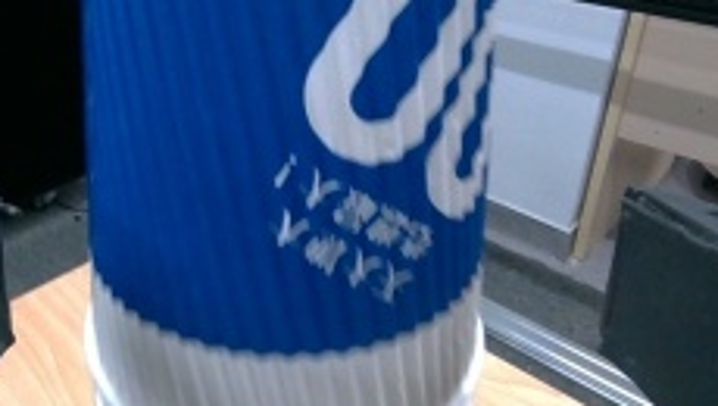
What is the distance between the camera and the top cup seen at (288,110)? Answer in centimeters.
approx. 8.4 cm
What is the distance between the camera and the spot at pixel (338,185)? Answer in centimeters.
approx. 9.0 cm
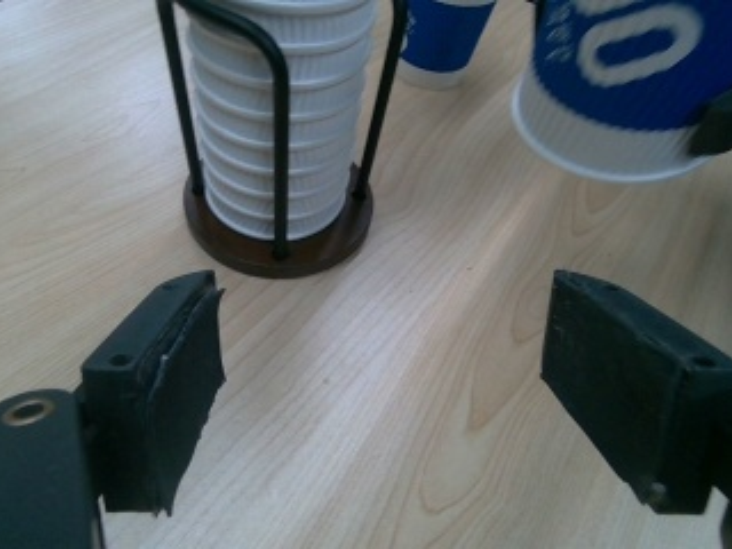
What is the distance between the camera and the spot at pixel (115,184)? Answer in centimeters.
approx. 28.1 cm
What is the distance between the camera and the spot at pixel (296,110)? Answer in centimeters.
approx. 20.0 cm
